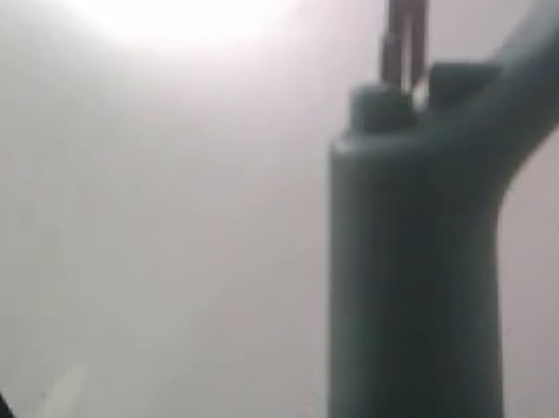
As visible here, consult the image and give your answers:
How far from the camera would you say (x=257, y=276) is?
0.422 m

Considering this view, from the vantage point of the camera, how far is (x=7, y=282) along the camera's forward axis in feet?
1.861

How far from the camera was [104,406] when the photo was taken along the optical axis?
1.554ft

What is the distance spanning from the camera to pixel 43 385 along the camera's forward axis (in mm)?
514

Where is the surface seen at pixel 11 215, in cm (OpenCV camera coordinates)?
(-14.4, 0.4, 58.5)

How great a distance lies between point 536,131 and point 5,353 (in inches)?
18.77

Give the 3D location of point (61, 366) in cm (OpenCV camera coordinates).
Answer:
(-10.2, 7.5, 50.6)

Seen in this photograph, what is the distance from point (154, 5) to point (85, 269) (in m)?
0.138

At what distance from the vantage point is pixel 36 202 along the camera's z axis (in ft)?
1.869

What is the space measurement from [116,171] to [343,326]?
16.68 inches

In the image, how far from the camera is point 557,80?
11.0 cm

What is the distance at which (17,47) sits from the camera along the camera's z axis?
639mm

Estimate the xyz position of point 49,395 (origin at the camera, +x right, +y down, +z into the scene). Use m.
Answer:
(-0.108, 0.089, 0.509)

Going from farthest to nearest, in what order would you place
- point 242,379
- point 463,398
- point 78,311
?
point 78,311 → point 242,379 → point 463,398

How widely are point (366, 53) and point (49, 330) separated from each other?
22.2cm

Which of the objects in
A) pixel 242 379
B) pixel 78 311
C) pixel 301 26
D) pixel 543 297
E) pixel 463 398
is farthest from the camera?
pixel 78 311

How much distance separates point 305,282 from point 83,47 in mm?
244

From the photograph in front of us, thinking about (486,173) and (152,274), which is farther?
(152,274)

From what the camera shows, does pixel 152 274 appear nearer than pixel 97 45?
Yes

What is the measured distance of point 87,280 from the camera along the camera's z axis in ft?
1.681

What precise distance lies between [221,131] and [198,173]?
0.071ft

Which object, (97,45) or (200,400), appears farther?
(97,45)

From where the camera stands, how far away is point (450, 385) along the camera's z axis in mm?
102
